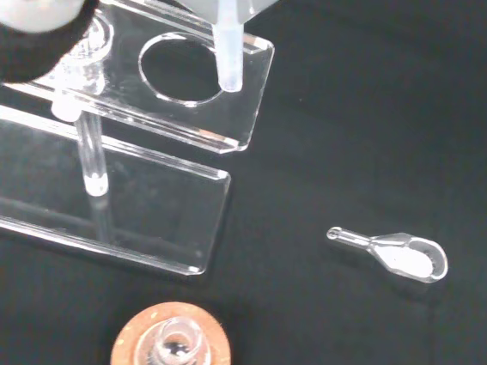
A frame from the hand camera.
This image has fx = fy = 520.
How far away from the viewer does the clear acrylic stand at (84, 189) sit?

42.1 cm.

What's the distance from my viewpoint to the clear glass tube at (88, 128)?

34.2 cm.

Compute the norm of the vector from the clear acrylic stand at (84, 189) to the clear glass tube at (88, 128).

9.4 cm.

